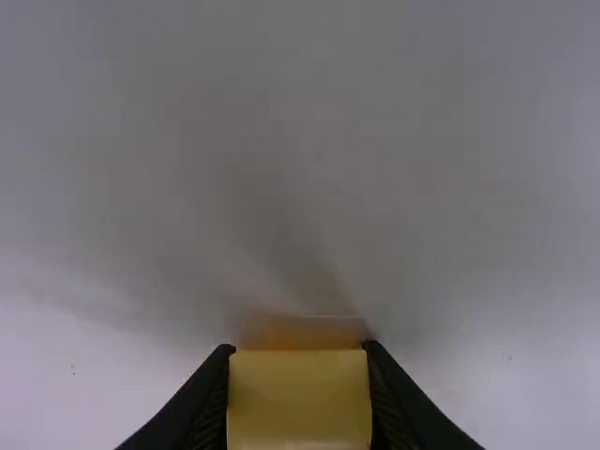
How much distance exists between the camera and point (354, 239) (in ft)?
0.243

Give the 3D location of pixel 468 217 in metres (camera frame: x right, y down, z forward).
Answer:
(0.031, -0.002, 0.069)

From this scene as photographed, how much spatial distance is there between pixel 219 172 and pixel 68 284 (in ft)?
0.176

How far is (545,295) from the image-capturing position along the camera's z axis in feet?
0.263

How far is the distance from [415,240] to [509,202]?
0.018 metres

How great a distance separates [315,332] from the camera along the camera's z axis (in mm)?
97

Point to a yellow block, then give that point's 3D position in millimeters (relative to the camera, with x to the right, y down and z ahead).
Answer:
[300,404], at (0, 38, 80)

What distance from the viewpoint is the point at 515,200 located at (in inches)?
2.58

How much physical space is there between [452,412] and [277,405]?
7.4 centimetres

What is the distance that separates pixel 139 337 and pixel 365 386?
0.206ft

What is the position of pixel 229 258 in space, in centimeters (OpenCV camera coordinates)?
(-1.6, 0.6, 7.9)

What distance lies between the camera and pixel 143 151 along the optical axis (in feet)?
0.210

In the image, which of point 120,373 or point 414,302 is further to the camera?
point 120,373

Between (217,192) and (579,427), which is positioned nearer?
(217,192)

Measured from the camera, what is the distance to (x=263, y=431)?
0.079m

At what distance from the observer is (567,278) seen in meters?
0.077

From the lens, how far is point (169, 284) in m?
0.086

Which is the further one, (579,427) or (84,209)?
(579,427)
